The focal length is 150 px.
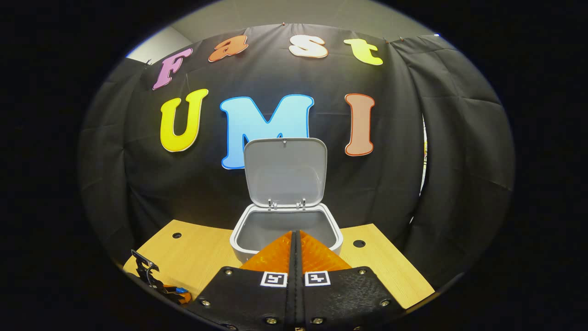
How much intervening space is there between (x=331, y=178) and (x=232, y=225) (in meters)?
0.497

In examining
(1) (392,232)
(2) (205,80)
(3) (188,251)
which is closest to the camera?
(3) (188,251)

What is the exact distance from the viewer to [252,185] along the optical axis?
340mm

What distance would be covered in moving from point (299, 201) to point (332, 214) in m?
0.322

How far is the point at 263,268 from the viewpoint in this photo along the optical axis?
72mm

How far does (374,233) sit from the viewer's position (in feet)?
1.758

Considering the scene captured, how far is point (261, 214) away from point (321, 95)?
506mm

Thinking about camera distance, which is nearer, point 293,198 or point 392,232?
point 293,198

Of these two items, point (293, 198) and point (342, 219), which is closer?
point (293, 198)

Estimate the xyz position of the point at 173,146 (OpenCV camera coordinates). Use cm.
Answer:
(-53.1, -11.6, 47.5)

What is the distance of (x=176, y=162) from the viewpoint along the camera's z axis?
1.623ft

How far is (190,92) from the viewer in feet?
1.438

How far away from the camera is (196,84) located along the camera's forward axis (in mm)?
435

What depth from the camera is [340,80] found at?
47.7 cm

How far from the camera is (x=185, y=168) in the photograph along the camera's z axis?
0.505m

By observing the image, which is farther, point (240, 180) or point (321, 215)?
point (240, 180)

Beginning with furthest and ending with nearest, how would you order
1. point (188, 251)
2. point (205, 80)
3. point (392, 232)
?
1. point (392, 232)
2. point (205, 80)
3. point (188, 251)

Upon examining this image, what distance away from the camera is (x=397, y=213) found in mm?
563

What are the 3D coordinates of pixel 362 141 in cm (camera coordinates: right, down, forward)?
(27.4, -12.7, 53.7)

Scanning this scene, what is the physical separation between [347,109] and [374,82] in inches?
9.76

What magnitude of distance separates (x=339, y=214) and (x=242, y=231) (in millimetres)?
468

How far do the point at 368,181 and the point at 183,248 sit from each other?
2.854ft

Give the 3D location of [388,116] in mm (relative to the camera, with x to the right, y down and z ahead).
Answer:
(419, -270, 512)
